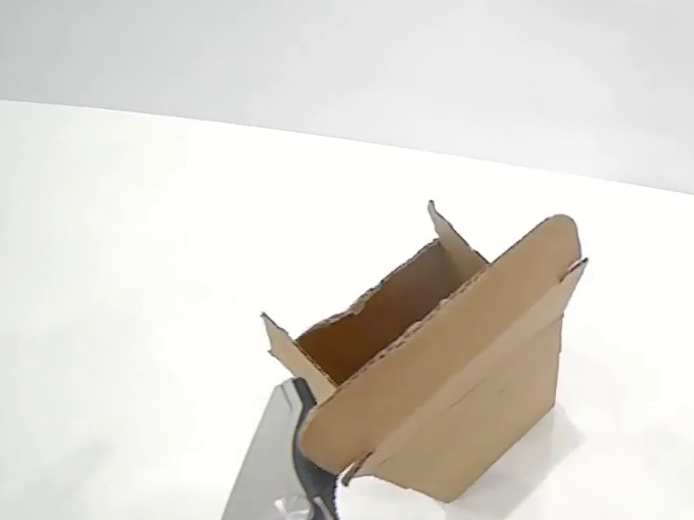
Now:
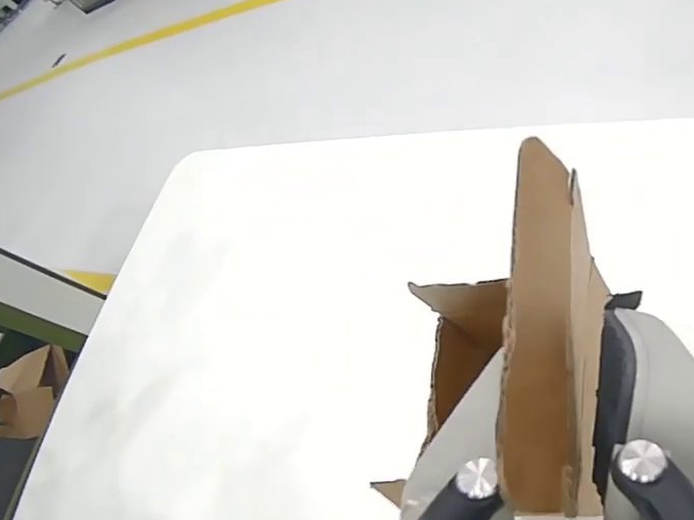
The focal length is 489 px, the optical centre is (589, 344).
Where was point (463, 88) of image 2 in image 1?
[292, 74]
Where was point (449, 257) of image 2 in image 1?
[305, 272]
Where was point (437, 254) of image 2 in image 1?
[291, 267]
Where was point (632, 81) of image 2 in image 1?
[479, 108]
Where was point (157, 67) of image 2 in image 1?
out of view
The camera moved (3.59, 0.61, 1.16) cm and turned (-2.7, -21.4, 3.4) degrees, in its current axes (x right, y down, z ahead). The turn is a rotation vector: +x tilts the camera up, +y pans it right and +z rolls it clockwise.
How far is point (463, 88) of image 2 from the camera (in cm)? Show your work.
In image 1: (292, 74)
Lens distortion: too large to triangulate
Depth ≈ 123.8 cm
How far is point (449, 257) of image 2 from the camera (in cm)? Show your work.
In image 1: (305, 272)
Lens distortion: too large to triangulate
Depth ≈ 33.2 cm
